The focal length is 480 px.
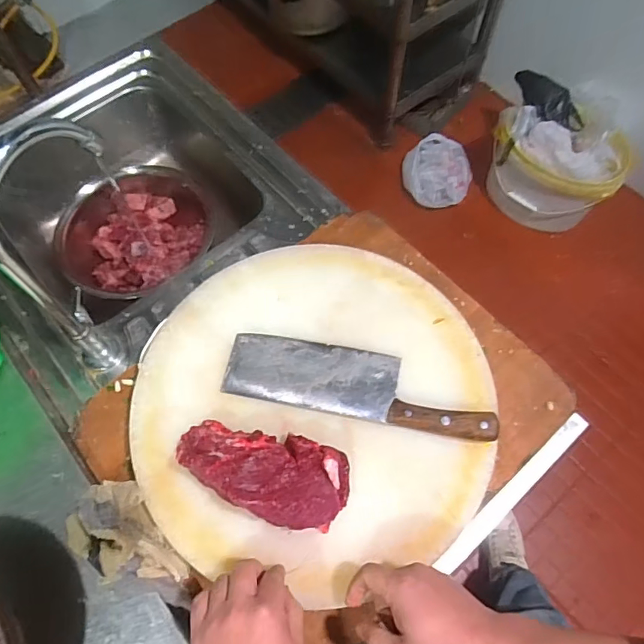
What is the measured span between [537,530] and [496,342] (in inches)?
38.14

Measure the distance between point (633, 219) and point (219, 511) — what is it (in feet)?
4.886

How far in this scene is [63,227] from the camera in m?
0.824

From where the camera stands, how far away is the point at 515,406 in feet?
1.962

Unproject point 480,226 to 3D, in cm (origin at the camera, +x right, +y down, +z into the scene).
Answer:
(59.1, -35.8, 180.6)

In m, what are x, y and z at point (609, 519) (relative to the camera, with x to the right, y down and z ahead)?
(0.876, 0.602, 1.472)

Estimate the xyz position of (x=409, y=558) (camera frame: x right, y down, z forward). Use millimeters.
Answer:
(88, 239, 487)

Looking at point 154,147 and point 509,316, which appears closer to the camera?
point 154,147

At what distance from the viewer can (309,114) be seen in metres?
2.042

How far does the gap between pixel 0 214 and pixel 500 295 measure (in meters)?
1.629

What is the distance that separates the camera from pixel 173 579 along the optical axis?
506 millimetres

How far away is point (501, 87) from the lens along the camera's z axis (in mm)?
2260

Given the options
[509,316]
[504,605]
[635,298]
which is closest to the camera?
[504,605]

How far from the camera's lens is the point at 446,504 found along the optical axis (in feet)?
1.696

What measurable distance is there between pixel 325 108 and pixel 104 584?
72.82 inches

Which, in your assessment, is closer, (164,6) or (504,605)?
(504,605)

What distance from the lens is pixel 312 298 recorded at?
0.607m

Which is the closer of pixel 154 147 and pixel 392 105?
pixel 154 147

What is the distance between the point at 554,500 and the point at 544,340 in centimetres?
63.8

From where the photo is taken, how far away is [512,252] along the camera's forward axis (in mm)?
1779

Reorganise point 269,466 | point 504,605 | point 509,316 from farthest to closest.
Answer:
point 509,316
point 504,605
point 269,466

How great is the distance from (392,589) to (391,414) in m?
0.182

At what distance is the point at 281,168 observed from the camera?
81.0 cm
